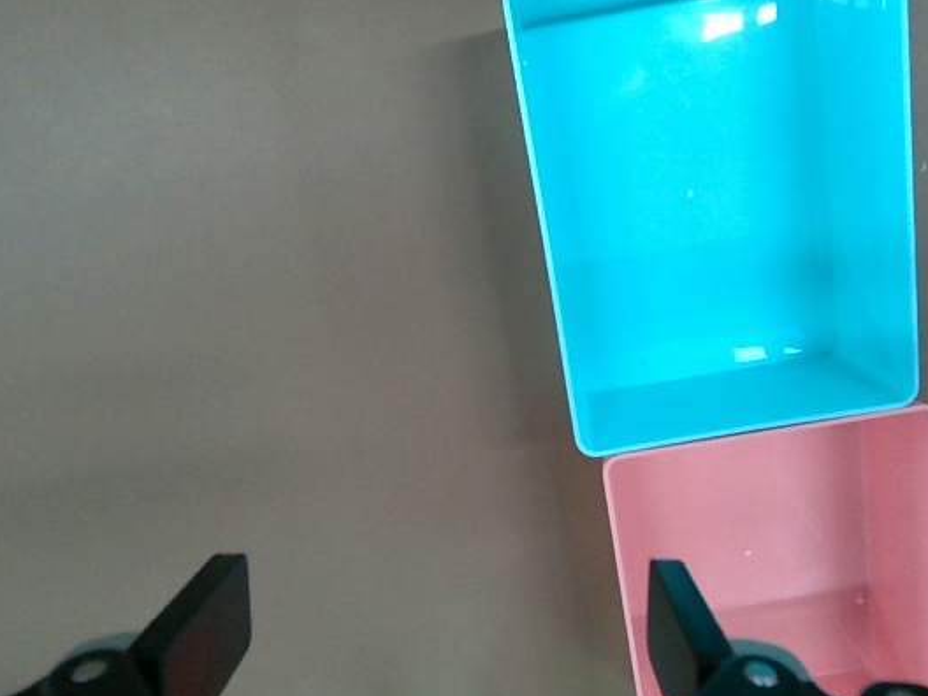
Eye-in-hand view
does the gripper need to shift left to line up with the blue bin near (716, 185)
No.

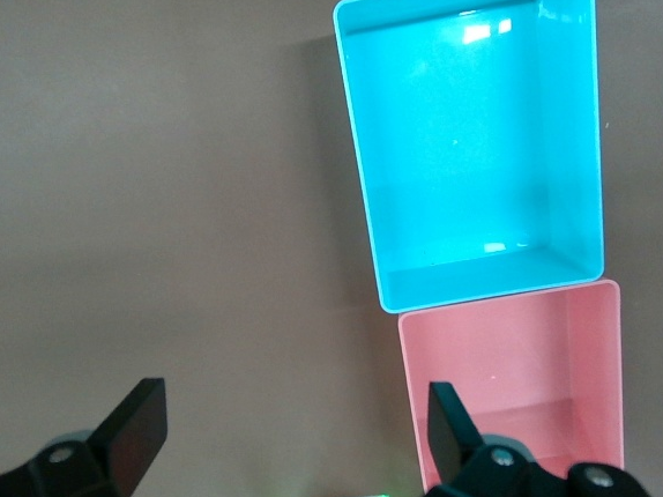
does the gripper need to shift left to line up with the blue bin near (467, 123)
No.

